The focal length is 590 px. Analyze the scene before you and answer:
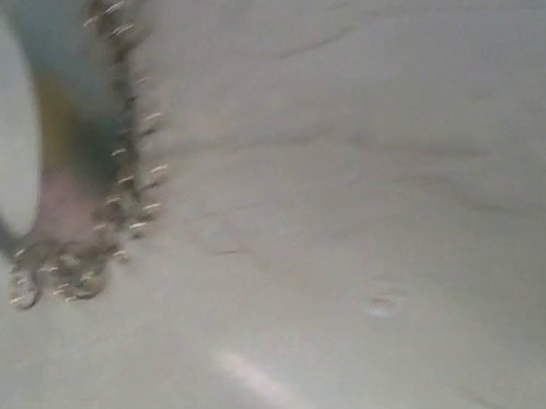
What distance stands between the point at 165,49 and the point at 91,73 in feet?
0.12

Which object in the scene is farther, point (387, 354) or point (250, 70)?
point (250, 70)

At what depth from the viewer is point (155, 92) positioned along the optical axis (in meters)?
0.21

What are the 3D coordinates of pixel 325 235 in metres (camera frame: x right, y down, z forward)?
(0.015, 0.010, 0.179)

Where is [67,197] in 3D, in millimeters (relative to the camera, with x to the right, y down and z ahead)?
(-84, -3, 231)

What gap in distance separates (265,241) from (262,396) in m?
0.05

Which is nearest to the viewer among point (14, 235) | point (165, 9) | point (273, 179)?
point (273, 179)

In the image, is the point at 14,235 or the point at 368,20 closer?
the point at 368,20

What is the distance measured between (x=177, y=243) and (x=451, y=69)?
0.10 metres

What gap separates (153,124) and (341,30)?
0.07 m

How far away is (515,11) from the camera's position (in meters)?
0.16

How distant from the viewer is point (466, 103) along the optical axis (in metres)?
0.16

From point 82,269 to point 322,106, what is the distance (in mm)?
113

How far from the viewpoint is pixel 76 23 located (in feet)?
0.77

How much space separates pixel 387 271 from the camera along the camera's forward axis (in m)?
0.17

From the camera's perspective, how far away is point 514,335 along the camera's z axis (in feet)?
0.50

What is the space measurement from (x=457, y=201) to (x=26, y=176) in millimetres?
176

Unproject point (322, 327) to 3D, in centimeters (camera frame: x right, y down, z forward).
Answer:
(1.5, 3.7, 17.6)

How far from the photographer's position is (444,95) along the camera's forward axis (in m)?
0.17

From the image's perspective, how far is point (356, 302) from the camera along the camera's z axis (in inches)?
6.79

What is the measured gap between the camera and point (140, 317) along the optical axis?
0.21m

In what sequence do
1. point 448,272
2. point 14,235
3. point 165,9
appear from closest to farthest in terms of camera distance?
point 448,272, point 165,9, point 14,235

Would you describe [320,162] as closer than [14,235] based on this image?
Yes
